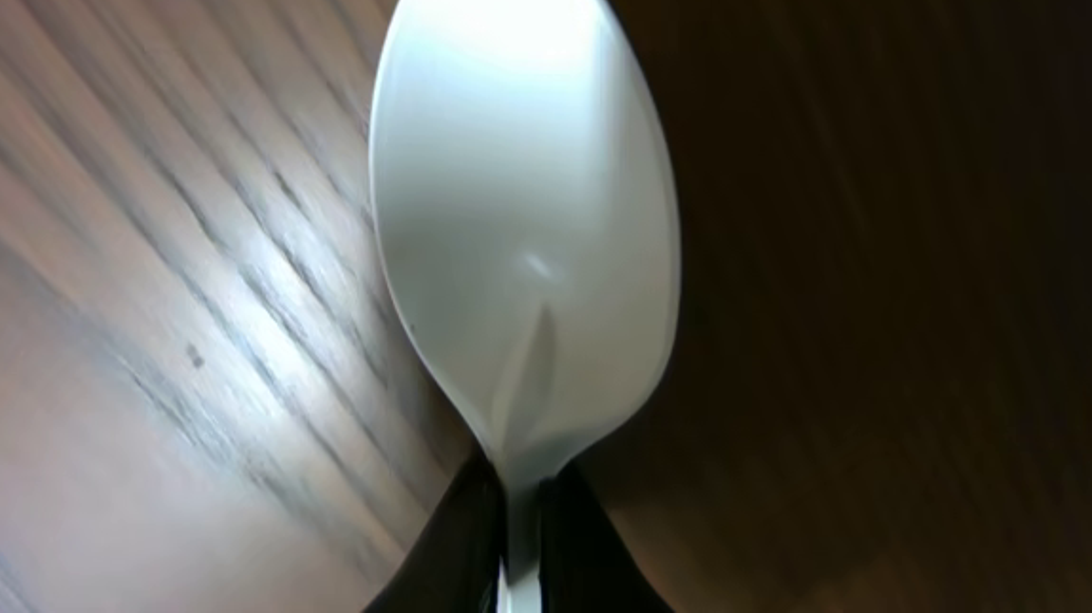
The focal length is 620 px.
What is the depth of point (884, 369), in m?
0.09
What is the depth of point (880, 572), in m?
0.10
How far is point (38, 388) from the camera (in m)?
0.09
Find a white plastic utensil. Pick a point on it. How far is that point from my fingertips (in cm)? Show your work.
Where the fingertips would meet: pixel (508, 490), depth ≈ 9.5 cm
White plastic utensil: pixel (523, 179), depth ≈ 7.7 cm
Forward = object depth - fingertip depth = 7.7 - 9.5 = -1.8 cm
Right of the fingertips ≈ 0.2 cm
Down from the fingertips ≈ -4.5 cm
Total distance = √(forward² + right² + down²) = √((-1.8)² + 0.2² + (-4.5)²) = 4.9 cm
